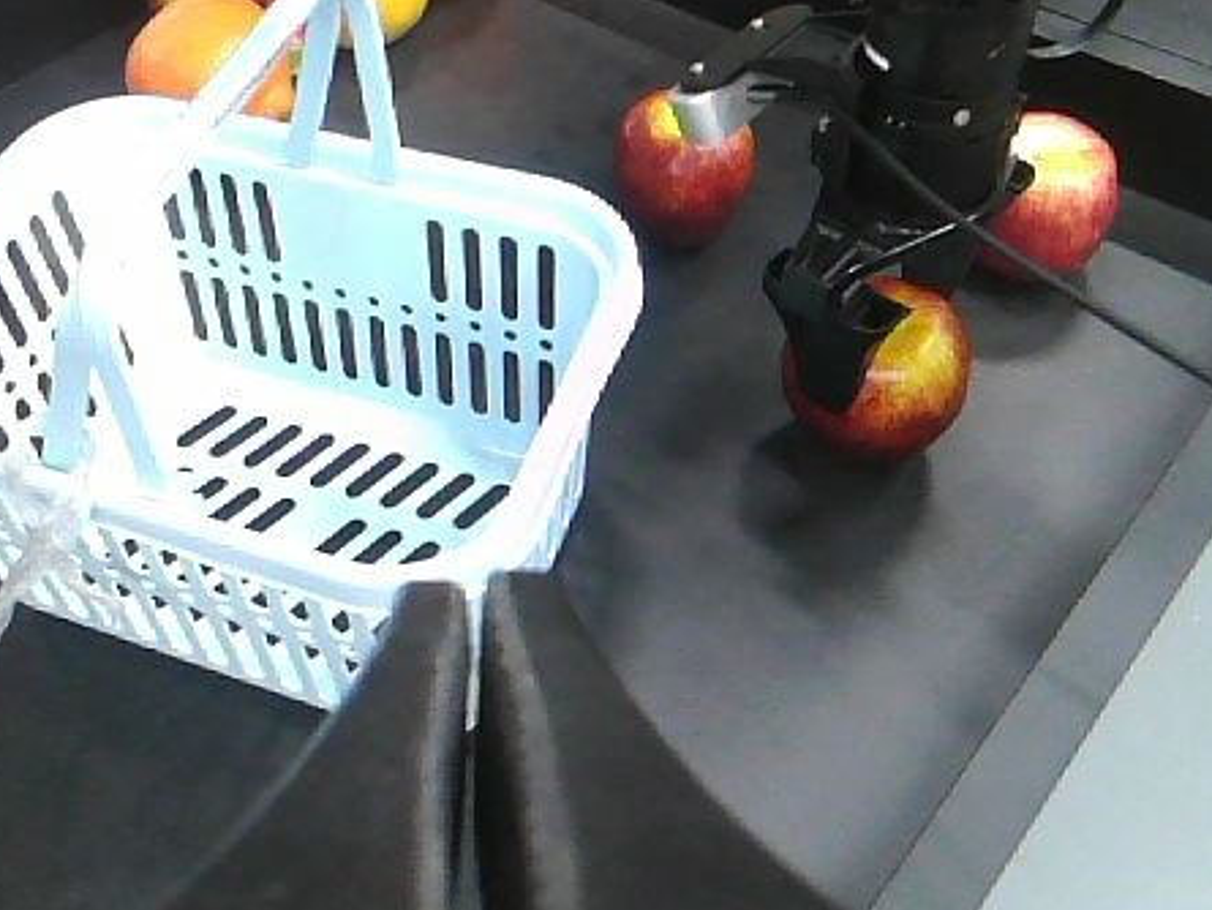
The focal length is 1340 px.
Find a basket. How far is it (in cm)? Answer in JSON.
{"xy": [235, 374], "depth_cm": 66.2}
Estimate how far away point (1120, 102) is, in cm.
69.7
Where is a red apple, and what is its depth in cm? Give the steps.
Position in the image: (682, 189)
Edges: (615, 146), (740, 200)
Apparent span = sqrt((740 - 615)^2 + (200 - 146)^2) = 136 px
Physical span: about 6.8 cm
Depth = focal length * physical span / apparent span = 1340 * 6.8 / 136 = 67.0 cm
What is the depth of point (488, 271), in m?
0.55
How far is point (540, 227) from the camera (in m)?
0.53
